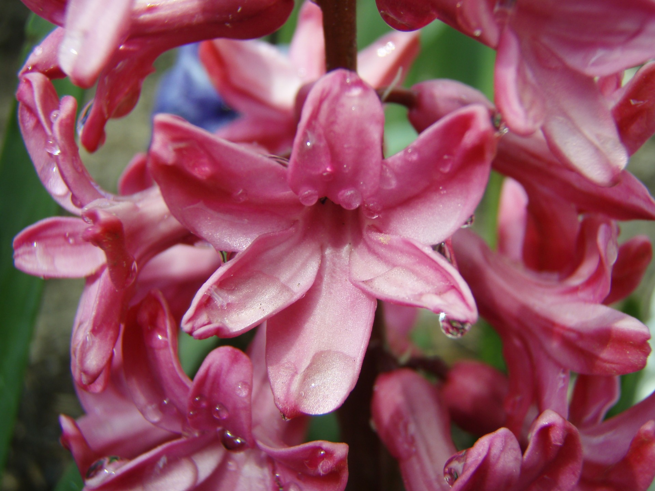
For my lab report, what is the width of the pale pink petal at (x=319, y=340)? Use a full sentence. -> The span of the pale pink petal at (x=319, y=340) from edge to edge is 9 mm.
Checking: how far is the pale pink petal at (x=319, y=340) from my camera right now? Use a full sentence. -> The photo places the pale pink petal at (x=319, y=340) at a depth of 76 mm.
